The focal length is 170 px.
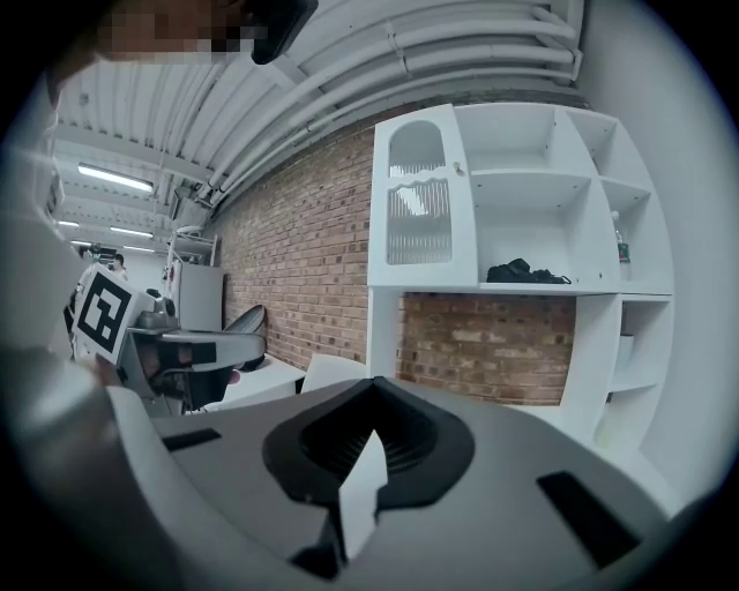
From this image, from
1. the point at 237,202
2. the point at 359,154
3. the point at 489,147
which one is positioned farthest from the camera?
the point at 237,202

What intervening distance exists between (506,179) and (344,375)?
103.8cm

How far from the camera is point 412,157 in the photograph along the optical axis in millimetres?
475

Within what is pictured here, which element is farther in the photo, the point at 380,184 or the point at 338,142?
the point at 338,142

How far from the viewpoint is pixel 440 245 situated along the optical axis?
0.43m

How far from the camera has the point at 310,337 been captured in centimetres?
104.7

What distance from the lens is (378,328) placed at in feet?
1.82

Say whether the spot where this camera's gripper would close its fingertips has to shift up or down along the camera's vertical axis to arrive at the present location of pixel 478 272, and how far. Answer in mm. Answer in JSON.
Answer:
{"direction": "up", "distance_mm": 101}

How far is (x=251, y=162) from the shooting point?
1.25m

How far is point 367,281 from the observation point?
51.2 centimetres

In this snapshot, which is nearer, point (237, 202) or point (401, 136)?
point (401, 136)

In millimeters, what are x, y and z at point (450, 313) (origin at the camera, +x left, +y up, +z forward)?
(-323, -85, 694)

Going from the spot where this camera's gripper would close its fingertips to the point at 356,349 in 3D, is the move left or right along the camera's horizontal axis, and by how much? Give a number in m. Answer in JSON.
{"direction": "left", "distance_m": 0.084}

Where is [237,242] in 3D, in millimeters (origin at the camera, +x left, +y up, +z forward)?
(1539, 566, 1648)

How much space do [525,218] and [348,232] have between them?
845mm

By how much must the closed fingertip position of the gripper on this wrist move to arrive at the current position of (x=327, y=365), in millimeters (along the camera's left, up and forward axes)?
(251, -352, 814)

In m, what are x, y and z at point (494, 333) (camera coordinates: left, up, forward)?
(-0.486, -0.161, 0.612)

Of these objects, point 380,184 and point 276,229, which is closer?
point 380,184

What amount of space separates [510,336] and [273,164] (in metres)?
2.37

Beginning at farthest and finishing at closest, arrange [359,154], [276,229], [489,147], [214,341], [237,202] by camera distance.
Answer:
[237,202], [276,229], [359,154], [489,147], [214,341]

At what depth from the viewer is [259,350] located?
0.543ft

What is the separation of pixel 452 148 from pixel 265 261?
147.7cm

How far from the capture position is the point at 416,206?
0.46 meters

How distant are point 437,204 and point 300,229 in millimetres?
1001

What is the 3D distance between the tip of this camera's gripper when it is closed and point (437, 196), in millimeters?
492

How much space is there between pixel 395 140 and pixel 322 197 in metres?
0.71

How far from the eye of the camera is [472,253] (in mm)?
381
